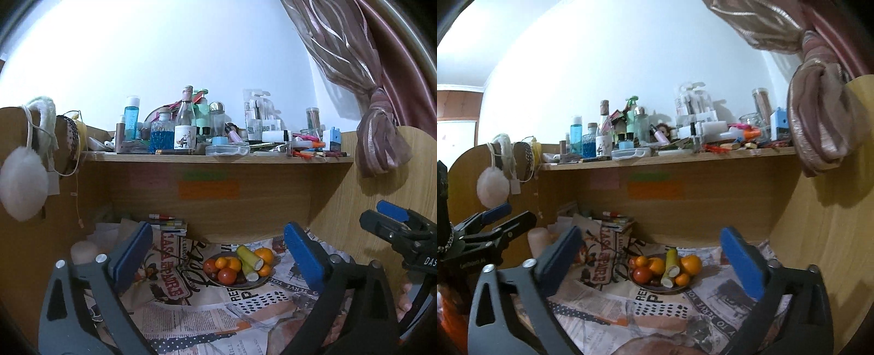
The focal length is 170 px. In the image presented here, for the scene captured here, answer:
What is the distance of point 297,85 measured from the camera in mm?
577

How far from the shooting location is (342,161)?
1.255 ft

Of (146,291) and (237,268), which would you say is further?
(237,268)

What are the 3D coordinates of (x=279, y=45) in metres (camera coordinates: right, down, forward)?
(0.274, -0.589, 0.546)

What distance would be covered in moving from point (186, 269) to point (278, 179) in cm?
44.1

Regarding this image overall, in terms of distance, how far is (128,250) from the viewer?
0.239 feet

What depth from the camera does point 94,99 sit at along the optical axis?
46.9 centimetres

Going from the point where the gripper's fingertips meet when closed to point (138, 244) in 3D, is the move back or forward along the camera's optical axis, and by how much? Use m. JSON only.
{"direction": "back", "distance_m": 0.048}

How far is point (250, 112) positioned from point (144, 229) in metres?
0.496

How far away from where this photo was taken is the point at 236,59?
0.534 meters

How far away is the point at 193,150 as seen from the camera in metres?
0.347

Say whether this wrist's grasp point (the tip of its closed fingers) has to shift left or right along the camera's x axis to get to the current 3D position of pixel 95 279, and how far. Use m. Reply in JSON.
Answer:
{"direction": "left", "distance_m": 0.053}

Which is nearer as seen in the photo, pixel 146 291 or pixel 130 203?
pixel 146 291

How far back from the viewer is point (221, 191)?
56.6 cm

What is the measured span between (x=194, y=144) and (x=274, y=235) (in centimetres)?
47.6

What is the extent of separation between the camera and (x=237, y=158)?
342 millimetres

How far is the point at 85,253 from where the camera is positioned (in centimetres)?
25.1

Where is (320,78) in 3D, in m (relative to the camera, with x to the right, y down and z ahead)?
(0.436, -0.421, 0.537)

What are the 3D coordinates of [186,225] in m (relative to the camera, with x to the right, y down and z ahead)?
(-0.103, 0.157, 0.518)

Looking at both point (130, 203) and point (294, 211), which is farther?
point (294, 211)

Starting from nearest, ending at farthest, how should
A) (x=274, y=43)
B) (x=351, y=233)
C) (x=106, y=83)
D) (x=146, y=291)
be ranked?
(x=146, y=291) → (x=351, y=233) → (x=106, y=83) → (x=274, y=43)

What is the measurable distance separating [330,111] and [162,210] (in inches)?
29.00

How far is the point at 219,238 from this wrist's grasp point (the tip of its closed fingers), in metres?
0.490

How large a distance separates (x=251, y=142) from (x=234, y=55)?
15.07 inches

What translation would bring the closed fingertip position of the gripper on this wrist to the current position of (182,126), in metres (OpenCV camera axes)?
(-0.079, -0.144, 0.221)

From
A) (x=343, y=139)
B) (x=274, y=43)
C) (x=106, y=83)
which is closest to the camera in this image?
(x=343, y=139)

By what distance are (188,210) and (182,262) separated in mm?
178
